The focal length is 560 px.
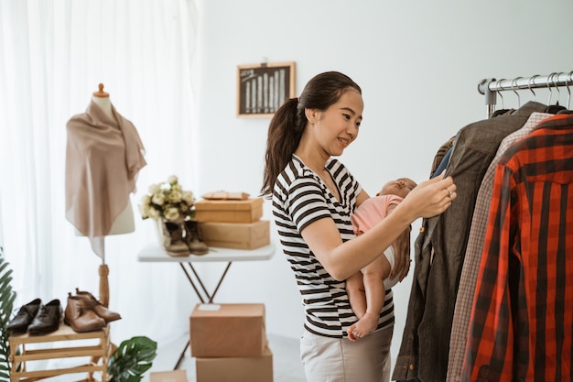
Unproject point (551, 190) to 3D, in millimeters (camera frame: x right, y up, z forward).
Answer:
(572, 2, 1211)

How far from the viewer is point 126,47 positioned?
11.3 feet

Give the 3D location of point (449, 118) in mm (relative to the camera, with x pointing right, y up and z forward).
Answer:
(927, 410, 3182)

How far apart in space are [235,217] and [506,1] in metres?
1.86

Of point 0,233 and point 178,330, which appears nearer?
point 0,233

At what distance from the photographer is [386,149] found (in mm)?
3396

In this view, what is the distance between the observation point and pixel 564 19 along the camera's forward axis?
285 centimetres

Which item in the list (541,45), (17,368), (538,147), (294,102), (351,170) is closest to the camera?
(538,147)

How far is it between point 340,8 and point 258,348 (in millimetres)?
2072

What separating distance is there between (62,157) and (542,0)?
266 cm

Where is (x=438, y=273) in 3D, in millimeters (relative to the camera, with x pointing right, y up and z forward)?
(362, -195, 1331)

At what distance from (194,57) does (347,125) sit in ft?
8.68

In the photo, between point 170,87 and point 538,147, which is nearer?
point 538,147

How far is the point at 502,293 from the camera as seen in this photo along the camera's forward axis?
117 centimetres

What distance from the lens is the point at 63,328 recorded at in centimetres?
249

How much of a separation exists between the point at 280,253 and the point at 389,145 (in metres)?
1.06

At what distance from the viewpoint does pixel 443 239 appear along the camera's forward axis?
4.36 feet

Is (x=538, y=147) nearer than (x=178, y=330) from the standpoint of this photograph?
Yes

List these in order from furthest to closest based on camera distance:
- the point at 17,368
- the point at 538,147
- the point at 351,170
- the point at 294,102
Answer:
the point at 351,170, the point at 17,368, the point at 294,102, the point at 538,147

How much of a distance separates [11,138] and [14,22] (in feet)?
1.87

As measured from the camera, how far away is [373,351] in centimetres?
158

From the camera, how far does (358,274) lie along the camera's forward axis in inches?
62.3

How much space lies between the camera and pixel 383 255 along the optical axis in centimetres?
162
